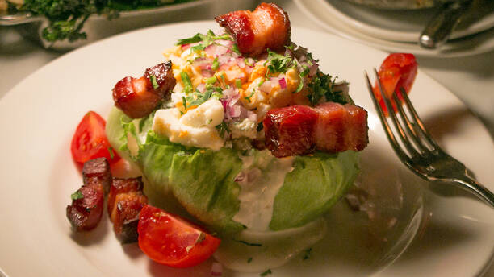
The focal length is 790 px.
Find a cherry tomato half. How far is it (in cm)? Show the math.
Location: (173, 239)
Opposite edges: (138, 225), (211, 254)
Apparent span = √((211 − 138)² + (254 − 225)²) = 79 px
Actual span ≈ 3.6 cm
Depth = focal length × actual span ÷ apparent span = 790 × 3.6 ÷ 79 = 36.0 cm
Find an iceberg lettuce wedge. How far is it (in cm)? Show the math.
Location: (219, 174)
Opposite edges: (110, 142), (338, 198)
Apparent span = √((338 − 110)² + (198 − 142)²) = 235 px
Actual span ≈ 11.3 cm
Depth = focal length × actual span ÷ apparent span = 790 × 11.3 ÷ 235 = 38.0 cm
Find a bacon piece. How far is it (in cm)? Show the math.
Location: (316, 129)
Opposite edges: (265, 132), (367, 126)
Apparent span = √((367 − 265)² + (132 − 126)²) = 102 px
Actual span ≈ 4.7 cm
Depth = focal length × actual span ÷ apparent span = 790 × 4.7 ÷ 102 = 36.4 cm
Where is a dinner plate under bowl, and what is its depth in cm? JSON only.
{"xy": [417, 18], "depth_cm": 57.9}
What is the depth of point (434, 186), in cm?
40.5
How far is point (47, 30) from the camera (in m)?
0.514
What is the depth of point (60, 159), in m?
0.411
